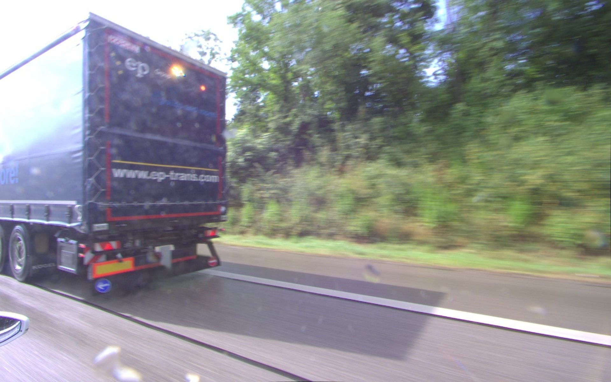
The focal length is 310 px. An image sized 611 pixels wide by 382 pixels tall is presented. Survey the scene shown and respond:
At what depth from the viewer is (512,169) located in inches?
416

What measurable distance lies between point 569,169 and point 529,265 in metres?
3.95

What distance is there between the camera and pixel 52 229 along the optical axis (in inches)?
218

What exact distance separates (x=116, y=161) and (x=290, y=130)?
14267 millimetres

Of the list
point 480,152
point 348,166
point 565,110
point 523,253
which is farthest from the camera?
point 348,166

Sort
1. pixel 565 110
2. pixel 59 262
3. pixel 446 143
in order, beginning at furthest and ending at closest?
1. pixel 446 143
2. pixel 565 110
3. pixel 59 262

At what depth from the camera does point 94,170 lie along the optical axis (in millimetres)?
4109

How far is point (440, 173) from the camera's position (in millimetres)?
11474

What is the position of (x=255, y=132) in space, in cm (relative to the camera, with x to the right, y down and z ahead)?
(-335, -411, 2068)

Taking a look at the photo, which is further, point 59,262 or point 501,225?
point 501,225

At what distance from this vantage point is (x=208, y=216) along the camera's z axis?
215 inches

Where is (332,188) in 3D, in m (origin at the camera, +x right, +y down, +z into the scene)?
(1.12, -0.31, 12.97)

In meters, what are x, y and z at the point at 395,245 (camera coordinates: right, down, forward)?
(2.99, 1.56, 10.49)

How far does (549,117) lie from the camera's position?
1144cm

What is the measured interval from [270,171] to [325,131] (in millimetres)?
3935

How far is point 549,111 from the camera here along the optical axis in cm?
1174

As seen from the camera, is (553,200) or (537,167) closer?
(553,200)

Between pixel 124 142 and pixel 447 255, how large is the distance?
7.70m

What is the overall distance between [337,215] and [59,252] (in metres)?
8.95

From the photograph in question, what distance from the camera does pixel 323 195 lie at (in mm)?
13731

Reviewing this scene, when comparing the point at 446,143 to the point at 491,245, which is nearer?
the point at 491,245

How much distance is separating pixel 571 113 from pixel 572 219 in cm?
541

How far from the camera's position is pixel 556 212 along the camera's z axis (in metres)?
8.79
